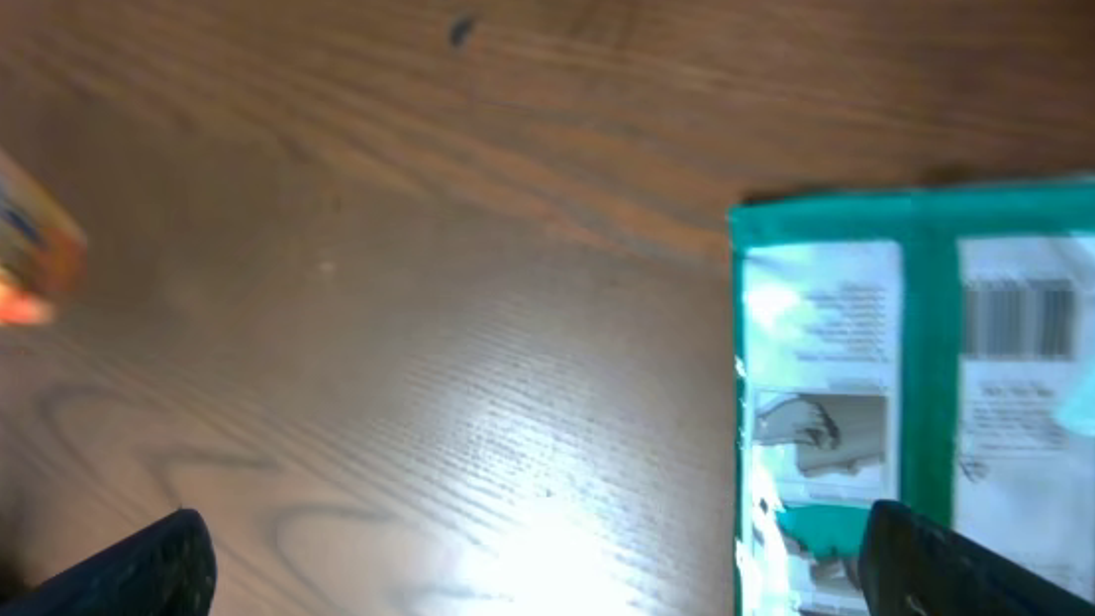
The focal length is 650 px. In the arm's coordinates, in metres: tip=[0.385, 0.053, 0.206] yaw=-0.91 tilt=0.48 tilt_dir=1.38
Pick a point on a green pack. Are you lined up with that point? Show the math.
Green pack: at (929, 298)
Spot straight below the gripper: (677, 369)
Error right in the image ≈ 0.097 m
Error up in the image ≈ 0.036 m
Image right, in the arm's axes = (cos(yaw), sin(yaw)) = (cos(-0.91), sin(-0.91)) = (0.614, -0.790)
Image up, in the arm's axes = (-sin(yaw), cos(yaw)) = (0.790, 0.614)
Move = error right × image right + error up × image up = 0.097 × (0.614, -0.790) + 0.036 × (0.790, 0.614) = (0.088, -0.055) m
Target = tip + move = (0.385, 0.053) + (0.088, -0.055) = (0.473, -0.002) m
Length of the move = √(0.088² + (-0.055)²) = 0.104 m
Lined up (within 0.02 m)? 0.104 ≥ 0.02, so no
